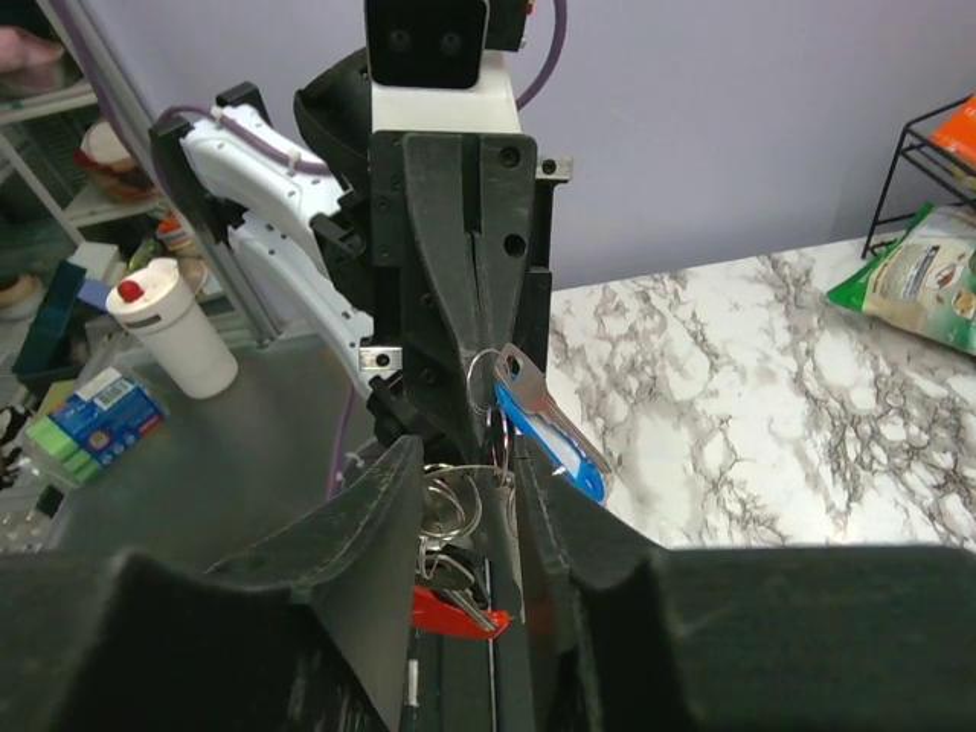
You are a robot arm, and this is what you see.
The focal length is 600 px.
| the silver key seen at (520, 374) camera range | 19 cm. |
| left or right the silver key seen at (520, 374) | Right. |
